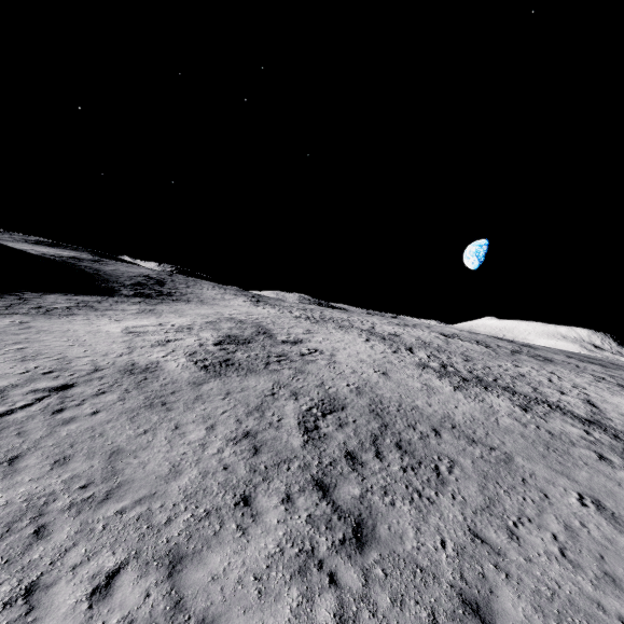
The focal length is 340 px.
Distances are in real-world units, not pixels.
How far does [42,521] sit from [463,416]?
1612 centimetres

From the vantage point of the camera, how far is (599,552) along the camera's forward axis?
8846 millimetres

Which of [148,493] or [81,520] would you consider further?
[148,493]

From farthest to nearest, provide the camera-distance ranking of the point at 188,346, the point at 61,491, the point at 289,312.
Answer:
the point at 289,312, the point at 188,346, the point at 61,491

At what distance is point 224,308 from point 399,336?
81.5ft

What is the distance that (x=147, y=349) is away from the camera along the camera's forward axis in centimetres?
1966

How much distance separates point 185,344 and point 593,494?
20862mm

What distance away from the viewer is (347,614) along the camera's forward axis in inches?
249

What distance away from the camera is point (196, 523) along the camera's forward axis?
7.78 meters

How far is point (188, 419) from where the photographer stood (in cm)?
1219

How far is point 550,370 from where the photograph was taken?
35623mm

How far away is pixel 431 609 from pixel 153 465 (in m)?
7.22

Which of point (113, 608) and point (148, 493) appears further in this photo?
point (148, 493)

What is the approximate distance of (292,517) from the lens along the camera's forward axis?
27.6ft

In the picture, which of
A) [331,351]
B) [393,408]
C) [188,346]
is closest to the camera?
[393,408]

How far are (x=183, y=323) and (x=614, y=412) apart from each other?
106ft

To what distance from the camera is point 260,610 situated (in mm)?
6156

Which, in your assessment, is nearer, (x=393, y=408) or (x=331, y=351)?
(x=393, y=408)

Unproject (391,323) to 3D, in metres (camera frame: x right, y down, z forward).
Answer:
(14.36, 2.18, 61.93)

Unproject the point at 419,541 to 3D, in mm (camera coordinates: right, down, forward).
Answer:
(2539, 5395, 8300)

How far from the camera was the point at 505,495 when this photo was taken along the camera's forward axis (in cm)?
1072

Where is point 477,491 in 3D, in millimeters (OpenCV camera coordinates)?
(5050, 5472, 10666)

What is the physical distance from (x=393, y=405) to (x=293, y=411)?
5.36 m
